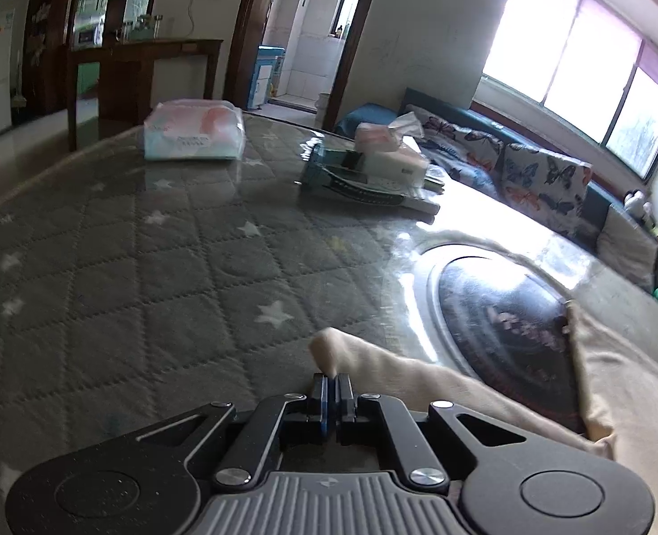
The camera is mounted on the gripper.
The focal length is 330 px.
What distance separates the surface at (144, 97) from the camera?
162.1 cm or so.
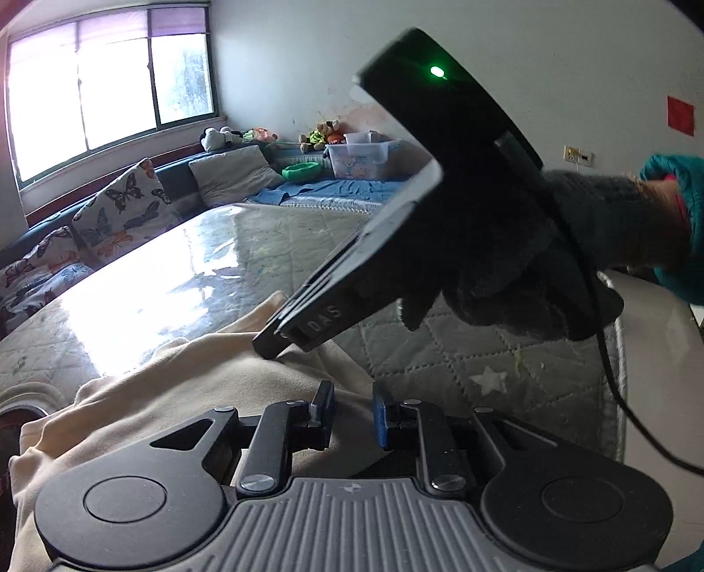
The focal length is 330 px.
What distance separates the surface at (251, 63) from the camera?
214.4 cm or so.
